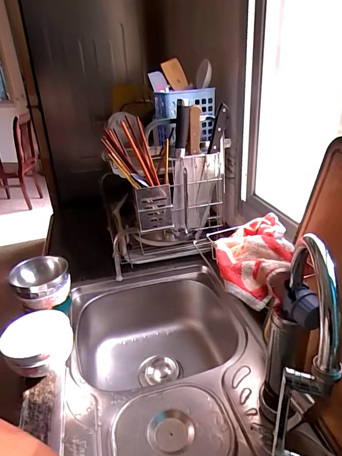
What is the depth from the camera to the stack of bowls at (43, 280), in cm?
73.0
